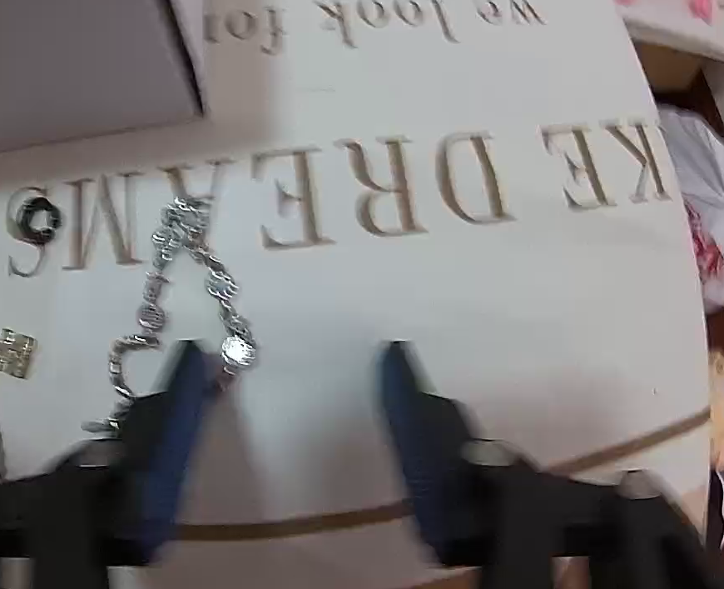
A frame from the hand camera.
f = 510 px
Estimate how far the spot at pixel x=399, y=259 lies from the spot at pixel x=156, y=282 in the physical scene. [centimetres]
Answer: approx. 6.7 centimetres
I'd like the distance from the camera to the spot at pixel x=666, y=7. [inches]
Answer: approx. 19.4 inches
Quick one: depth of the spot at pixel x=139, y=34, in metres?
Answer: approx. 0.098 metres
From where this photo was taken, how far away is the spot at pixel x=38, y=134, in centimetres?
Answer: approx. 12.9 centimetres
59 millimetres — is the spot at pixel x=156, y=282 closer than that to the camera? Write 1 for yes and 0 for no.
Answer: 0
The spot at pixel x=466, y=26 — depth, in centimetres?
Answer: approx. 15.9 centimetres
